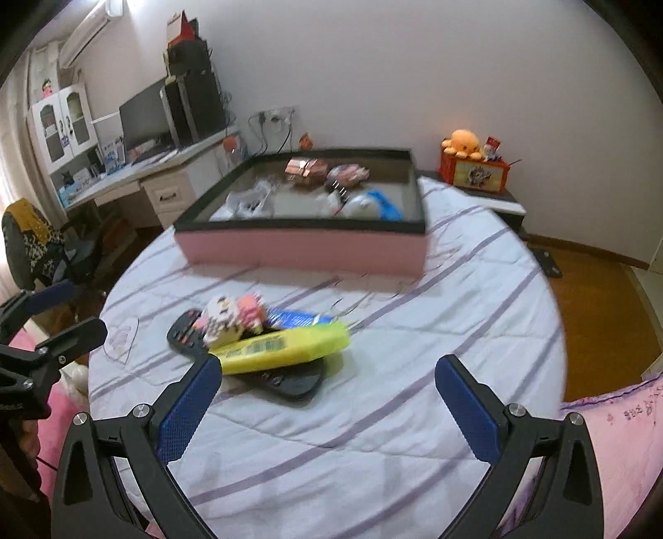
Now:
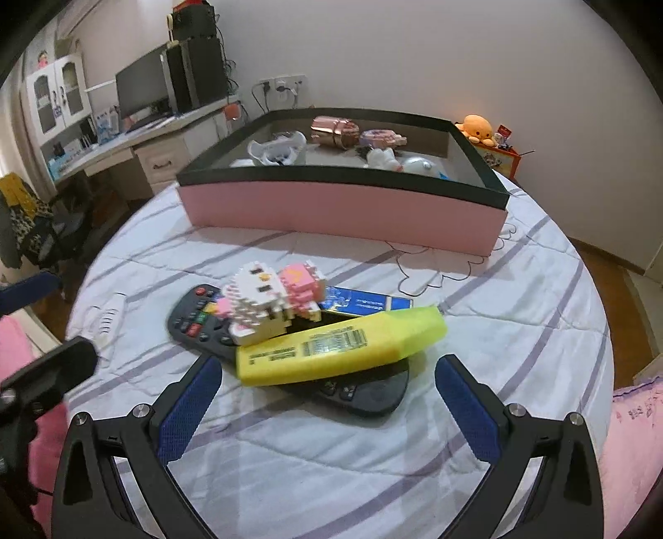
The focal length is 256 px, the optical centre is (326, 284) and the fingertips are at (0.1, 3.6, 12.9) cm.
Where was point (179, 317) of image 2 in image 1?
[176, 331]
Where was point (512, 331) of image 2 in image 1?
[428, 341]
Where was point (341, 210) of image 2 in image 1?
[292, 249]
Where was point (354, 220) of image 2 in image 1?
[303, 256]
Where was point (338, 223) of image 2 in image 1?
[292, 259]
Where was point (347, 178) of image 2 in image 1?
[297, 225]
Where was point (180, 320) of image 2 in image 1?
[176, 333]
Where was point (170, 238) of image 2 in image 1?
[170, 273]
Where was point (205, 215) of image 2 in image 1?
[197, 255]
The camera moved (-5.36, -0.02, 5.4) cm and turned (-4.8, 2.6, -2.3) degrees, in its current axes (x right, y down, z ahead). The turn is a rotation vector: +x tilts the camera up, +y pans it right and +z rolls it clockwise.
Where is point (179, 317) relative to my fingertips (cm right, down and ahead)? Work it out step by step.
In image 1: (176, 331)
Lens distortion: too large to triangulate
Estimated depth ≈ 14.5 cm
Right of the camera ≈ -9.6 cm
Down from the camera ≈ 2.1 cm
From the fingertips = (right, down, depth) - fingertips = (-9.6, 2.1, 14.5) - (0.1, 3.6, 12.9) = (-9.7, -1.5, 1.6) cm
If I closed now, would that point be between the fingertips? no
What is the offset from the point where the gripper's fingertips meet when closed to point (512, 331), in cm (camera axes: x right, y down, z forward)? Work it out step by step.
In image 1: (428, 341)
Lens distortion: too large to triangulate
Estimated depth ≈ 13.4 cm
Right of the camera ≈ 12.2 cm
Down from the camera ≈ 3.1 cm
From the fingertips = (right, down, depth) - fingertips = (12.2, 3.1, 13.4) - (0.1, 3.6, 12.9) = (12.1, -0.5, 0.5) cm
If I closed now, would that point be between the fingertips? no
